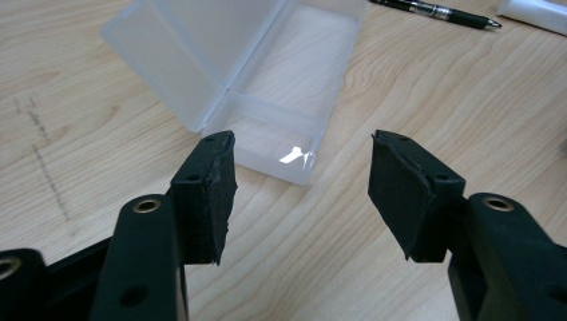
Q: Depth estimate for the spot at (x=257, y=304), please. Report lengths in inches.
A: 5.7 inches.
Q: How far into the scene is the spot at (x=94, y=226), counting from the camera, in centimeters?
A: 15.8 centimeters.
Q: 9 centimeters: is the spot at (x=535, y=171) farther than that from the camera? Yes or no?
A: Yes.
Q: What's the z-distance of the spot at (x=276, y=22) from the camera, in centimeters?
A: 27.6 centimeters.
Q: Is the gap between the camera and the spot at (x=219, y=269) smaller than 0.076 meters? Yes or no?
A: No.
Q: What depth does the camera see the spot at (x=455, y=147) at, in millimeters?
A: 215 millimeters.
